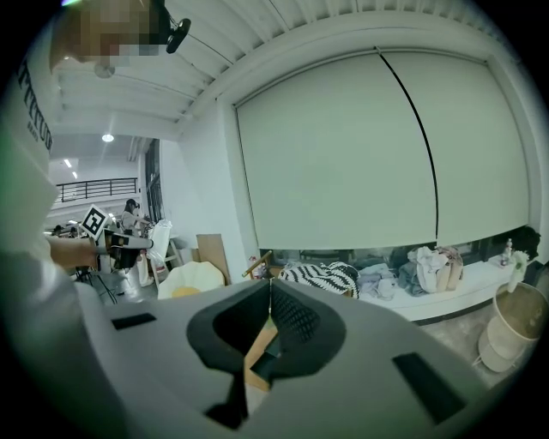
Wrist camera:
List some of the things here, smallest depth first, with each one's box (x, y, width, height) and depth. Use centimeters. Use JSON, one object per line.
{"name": "black and white striped cloth", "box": [279, 262, 80, 36], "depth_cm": 65.7}
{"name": "gray cloth", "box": [357, 274, 25, 18], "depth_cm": 89.9}
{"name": "white roller blind", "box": [238, 56, 197, 194], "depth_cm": 95.0}

